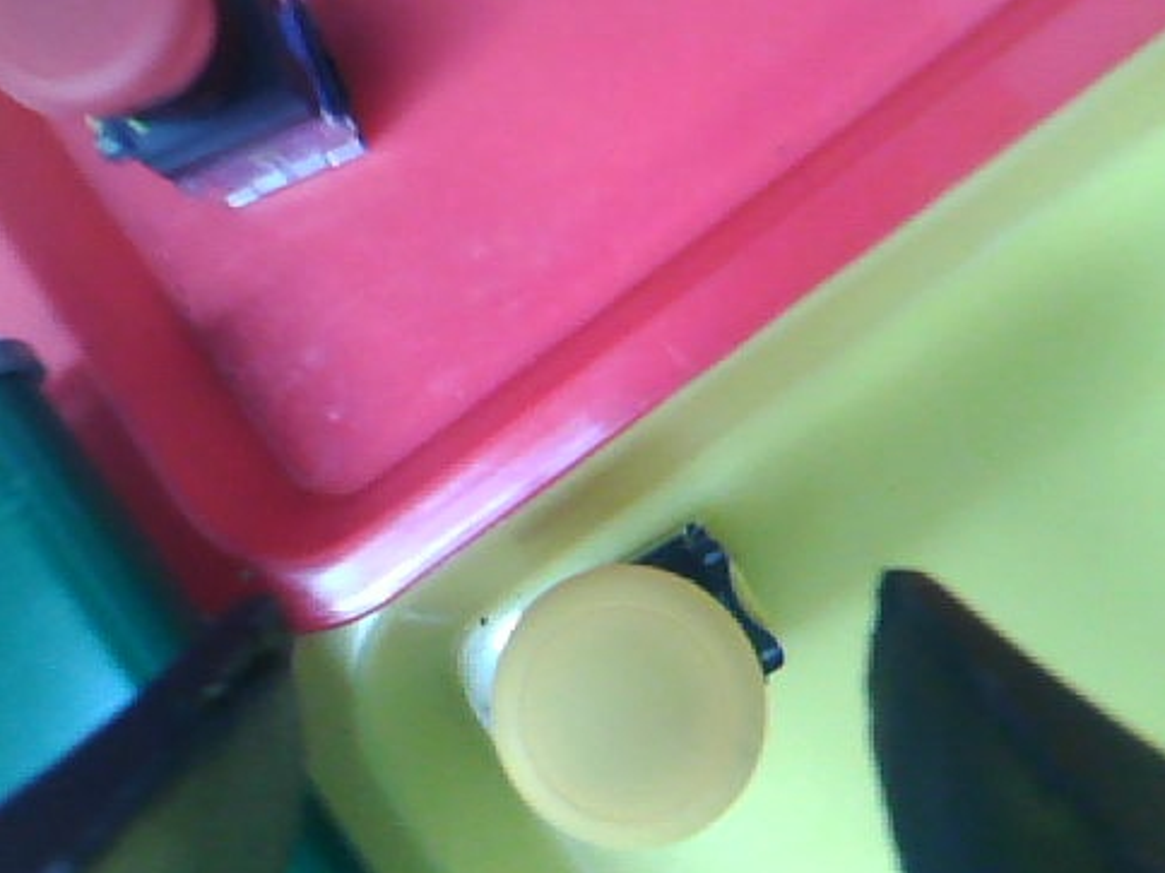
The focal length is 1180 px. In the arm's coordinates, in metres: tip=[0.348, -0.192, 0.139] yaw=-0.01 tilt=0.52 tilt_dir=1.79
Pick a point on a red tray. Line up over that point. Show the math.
Red tray: pixel (667, 54)
Going straight down, the gripper lands at: (641, 633)
Error right in the picture ≈ 0.003 m
Error up in the picture ≈ 0.110 m
Picture right, in the arm's axes = (cos(yaw), sin(yaw)) = (cos(-0.01), sin(-0.01)) = (1.000, -0.010)
Picture up, in the arm's axes = (-sin(yaw), cos(yaw)) = (0.010, 1.000)
Move = error right * picture right + error up * picture up = 0.003 * (1.000, -0.010) + 0.110 * (0.010, 1.000) = (0.004, 0.110) m
Goal = tip + move = (0.348, -0.192) + (0.004, 0.110) = (0.352, -0.082) m
Length of the move = sqrt(0.004^2 + 0.110^2) = 0.110 m
Lined up before moving (within 0.02 m)? 0.110 >= 0.02, so no
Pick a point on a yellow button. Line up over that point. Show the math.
Yellow button: pixel (631, 693)
Going straight down, the gripper lands at: (641, 633)
Error right in the picture ≈ -0.002 m
Error up in the picture ≈ -0.008 m
Picture right, in the arm's axes = (cos(yaw), sin(yaw)) = (cos(-0.01), sin(-0.01)) = (1.000, -0.010)
Picture up, in the arm's axes = (-sin(yaw), cos(yaw)) = (0.010, 1.000)
Move = error right * picture right + error up * picture up = -0.002 * (1.000, -0.010) + (-0.008) * (0.010, 1.000) = (-0.002, -0.008) m
Goal = tip + move = (0.348, -0.192) + (-0.002, -0.008) = (0.346, -0.200) m
Length of the move = sqrt((-0.002)^2 + (-0.008)^2) = 0.008 m
Lined up before moving (within 0.02 m)? 0.008 < 0.02, so yes
